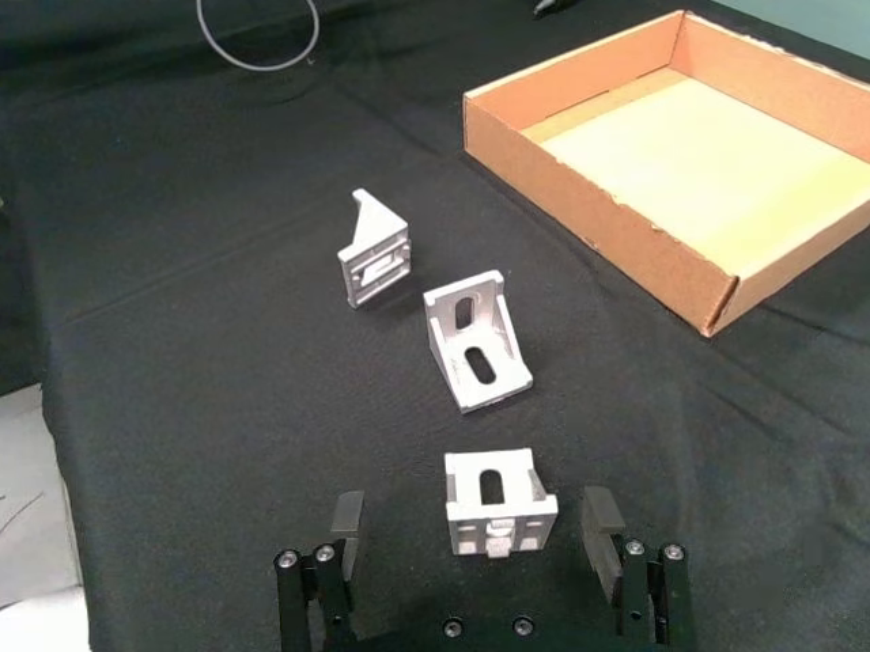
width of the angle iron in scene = 3.5 cm
